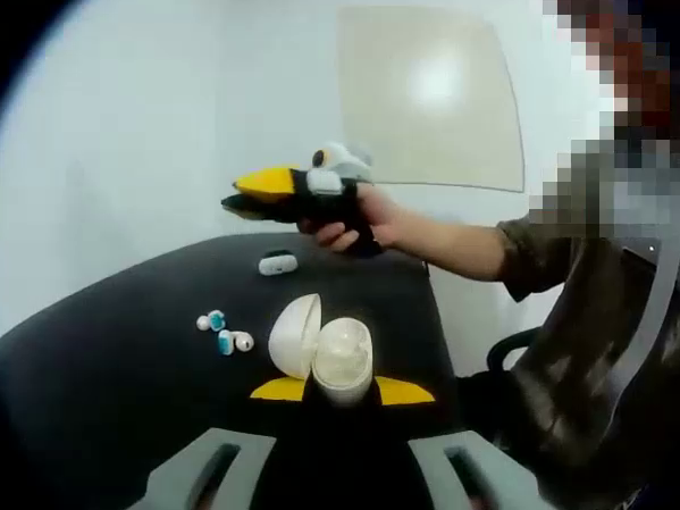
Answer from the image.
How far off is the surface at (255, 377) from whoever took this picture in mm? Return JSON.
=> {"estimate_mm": 133}
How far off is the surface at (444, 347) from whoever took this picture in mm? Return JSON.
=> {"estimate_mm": 162}
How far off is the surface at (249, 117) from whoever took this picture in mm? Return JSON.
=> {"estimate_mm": 726}
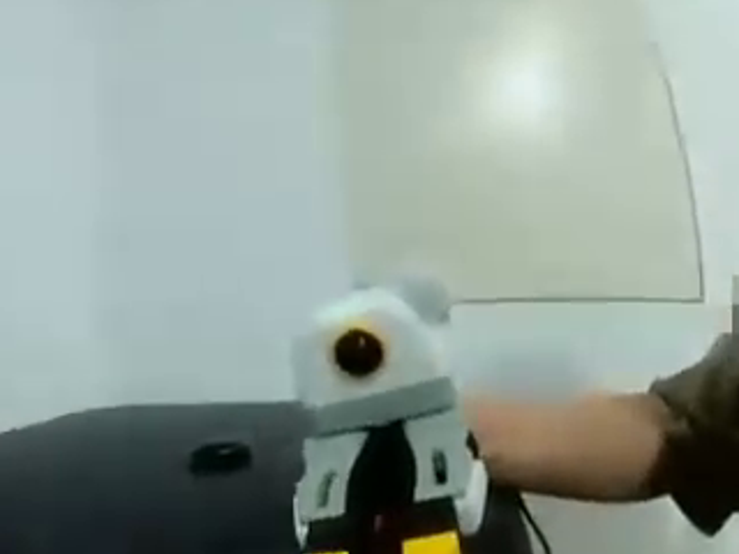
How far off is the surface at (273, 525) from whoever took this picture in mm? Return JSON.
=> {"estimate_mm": 259}
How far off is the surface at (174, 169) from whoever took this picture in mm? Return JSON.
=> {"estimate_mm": 836}
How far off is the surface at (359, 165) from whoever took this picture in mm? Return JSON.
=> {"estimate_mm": 788}
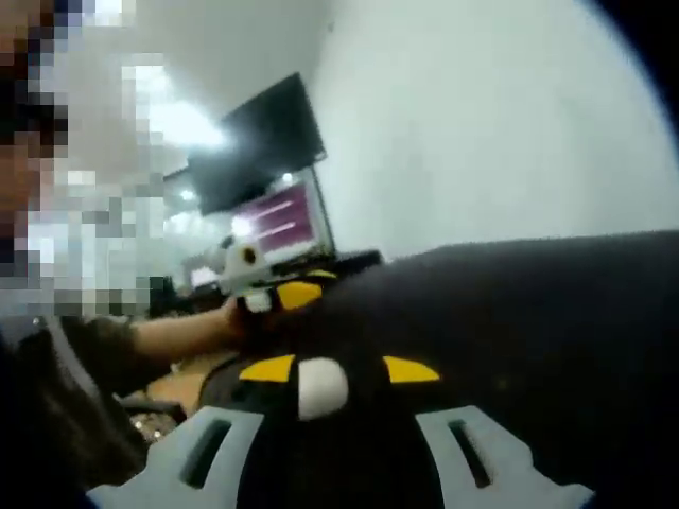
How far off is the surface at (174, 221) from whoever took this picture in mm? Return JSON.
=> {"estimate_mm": 2290}
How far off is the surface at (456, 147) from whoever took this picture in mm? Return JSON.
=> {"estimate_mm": 571}
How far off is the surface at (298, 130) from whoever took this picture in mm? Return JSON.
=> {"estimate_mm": 623}
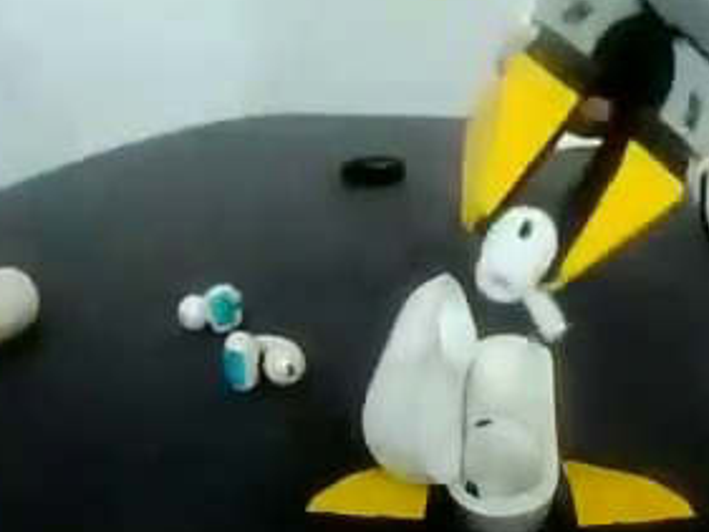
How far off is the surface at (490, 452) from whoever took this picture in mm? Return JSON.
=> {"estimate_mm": 89}
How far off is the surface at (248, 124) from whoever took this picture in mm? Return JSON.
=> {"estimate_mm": 772}
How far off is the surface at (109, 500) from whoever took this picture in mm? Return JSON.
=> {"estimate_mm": 128}
